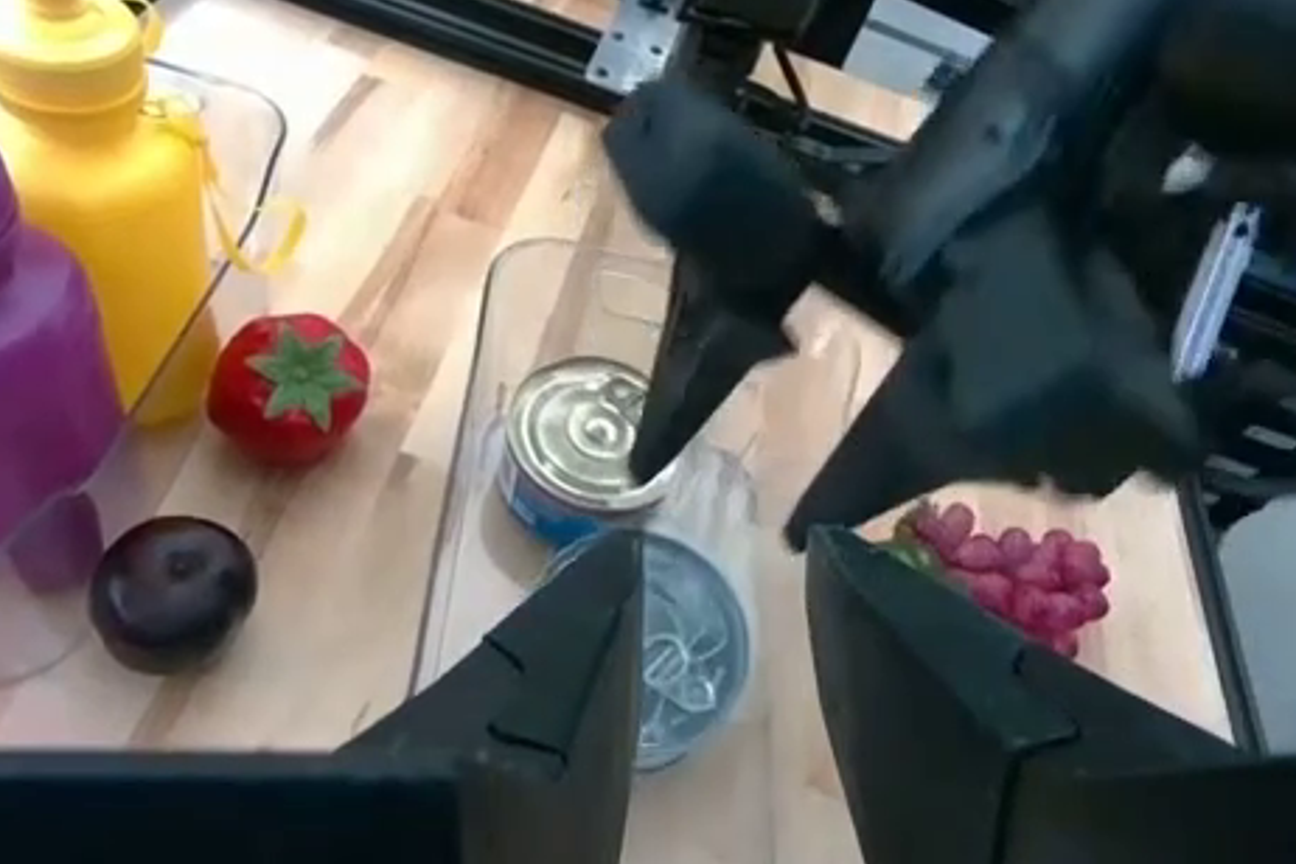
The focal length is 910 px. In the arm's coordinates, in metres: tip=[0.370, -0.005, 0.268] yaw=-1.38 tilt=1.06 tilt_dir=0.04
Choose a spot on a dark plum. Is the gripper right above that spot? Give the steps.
Dark plum: at (172, 590)
Spot straight below the gripper: below the image
Error right in the image ~ -0.123 m
Error up in the image ~ 0.096 m
Image right, in the arm's axes = (cos(yaw), sin(yaw)) = (cos(-1.38), sin(-1.38)) = (0.190, -0.982)
Image up, in the arm's axes = (-sin(yaw), cos(yaw)) = (0.982, 0.190)
Move = error right * image right + error up * image up = -0.123 * (0.190, -0.982) + 0.096 * (0.982, 0.190) = (0.071, 0.139) m
Target = tip + move = (0.370, -0.005) + (0.071, 0.139) = (0.441, 0.134) m
Length of the move = sqrt(0.071**2 + 0.139**2) = 0.156 m
Lined up (within 0.02 m)? 0.156 >= 0.02, so no
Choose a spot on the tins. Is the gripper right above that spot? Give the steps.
Tins: at (691, 640)
Spot straight below the gripper: below the image
Error right in the image ~ 0.065 m
Error up in the image ~ 0.094 m
Image right, in the arm's axes = (cos(yaw), sin(yaw)) = (cos(-1.38), sin(-1.38)) = (0.190, -0.982)
Image up, in the arm's axes = (-sin(yaw), cos(yaw)) = (0.982, 0.190)
Move = error right * image right + error up * image up = 0.065 * (0.190, -0.982) + 0.094 * (0.982, 0.190) = (0.105, -0.046) m
Target = tip + move = (0.370, -0.005) + (0.105, -0.046) = (0.475, -0.051) m
Length of the move = sqrt(0.105**2 + (-0.046)**2) = 0.115 m
Lined up (within 0.02 m)? 0.115 >= 0.02, so no
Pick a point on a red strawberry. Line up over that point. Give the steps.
Red strawberry: at (293, 385)
Spot straight below the gripper: below the image
Error right in the image ~ -0.104 m
Error up in the image ~ 0.190 m
Image right, in the arm's axes = (cos(yaw), sin(yaw)) = (cos(-1.38), sin(-1.38)) = (0.190, -0.982)
Image up, in the arm's axes = (-sin(yaw), cos(yaw)) = (0.982, 0.190)
Move = error right * image right + error up * image up = -0.104 * (0.190, -0.982) + 0.190 * (0.982, 0.190) = (0.167, 0.138) m
Target = tip + move = (0.370, -0.005) + (0.167, 0.138) = (0.537, 0.133) m
Length of the move = sqrt(0.167**2 + 0.138**2) = 0.217 m
Already lined up (within 0.02 m)? 0.217 >= 0.02, so no
